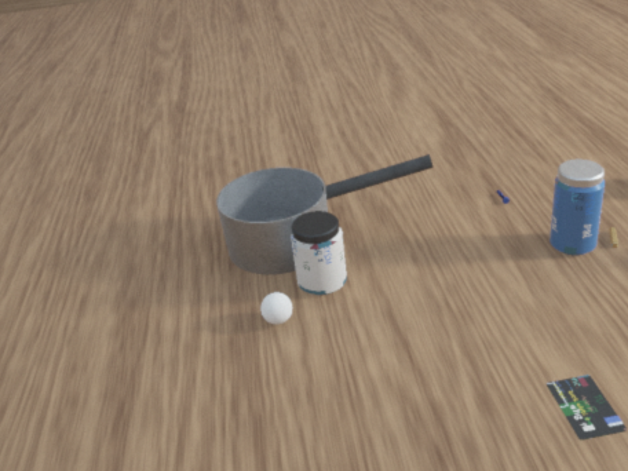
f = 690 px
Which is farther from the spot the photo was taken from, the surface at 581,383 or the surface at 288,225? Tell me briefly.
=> The surface at 288,225 lies farther out.
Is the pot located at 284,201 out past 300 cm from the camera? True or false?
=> false
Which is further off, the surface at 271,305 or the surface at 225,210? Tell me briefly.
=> Looks like the surface at 225,210.
